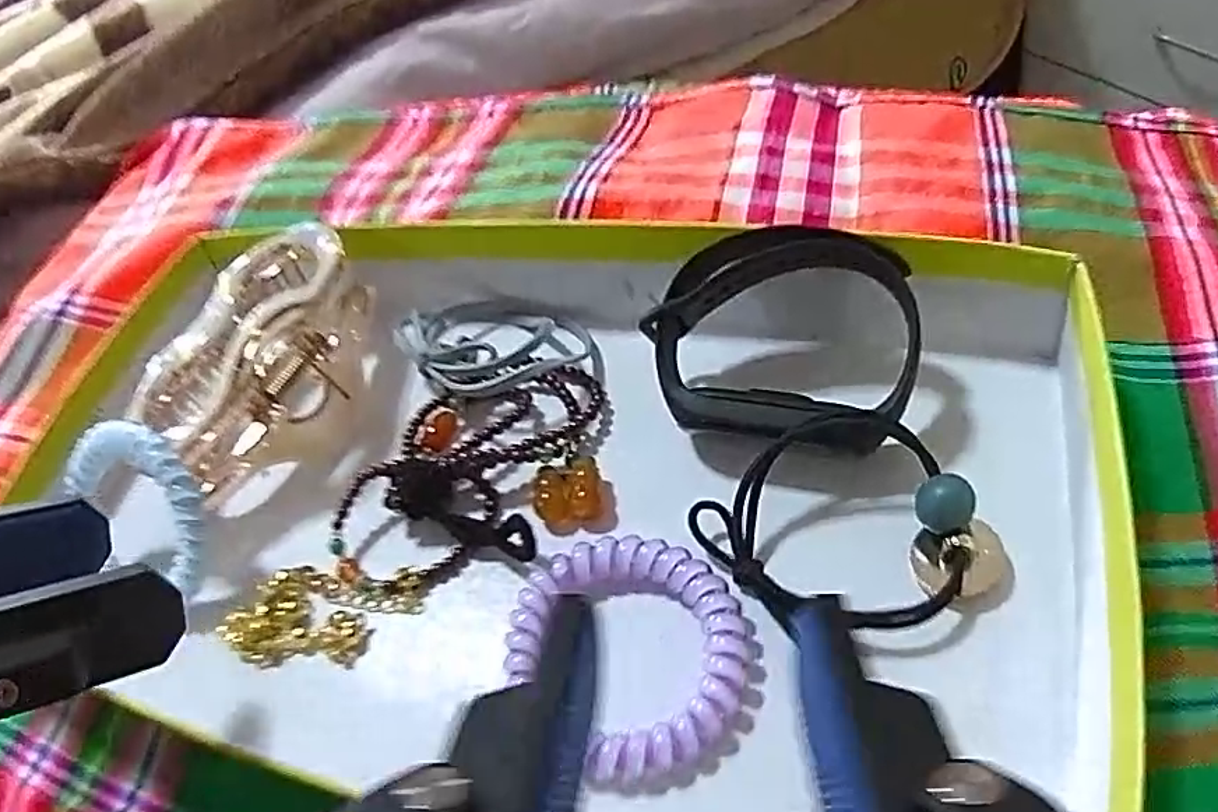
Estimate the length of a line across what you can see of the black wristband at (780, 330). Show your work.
Real size ≈ 5.0 cm
Edge pixels: (766, 437), (795, 227)
Apparent size = √((795 - 766)² + (437 - 227)²) = 212 px
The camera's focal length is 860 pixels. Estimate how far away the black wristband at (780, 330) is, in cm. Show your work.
Distance from the camera = focal length · real size / apparent size = 860 · 5.0 / 212 = 20.3 cm
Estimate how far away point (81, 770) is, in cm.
16.2
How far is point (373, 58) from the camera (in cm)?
47.6
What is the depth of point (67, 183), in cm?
40.2
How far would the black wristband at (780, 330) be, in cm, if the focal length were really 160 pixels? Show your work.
Distance from the camera = focal length · real size / apparent size = 160 · 5.0 / 212 = 3.8 cm
